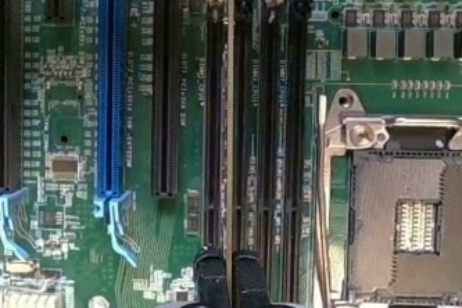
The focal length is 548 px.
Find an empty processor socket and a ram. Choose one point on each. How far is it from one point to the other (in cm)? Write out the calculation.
Empty processor socket: at (416, 226), depth: about 20.5 cm
Ram: at (232, 128), depth: about 20.3 cm
Offset across the image: about 7.9 cm
Depth offset = 20.5 - 20.3 = 0.2 cm
Straight-line distance = sqrt(offset across the image^2 + depth offset^2) = sqrt(7.9^2 + 0.2^2) = 7.9 cm
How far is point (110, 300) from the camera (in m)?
0.214
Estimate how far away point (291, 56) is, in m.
0.204
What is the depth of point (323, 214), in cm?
20.2
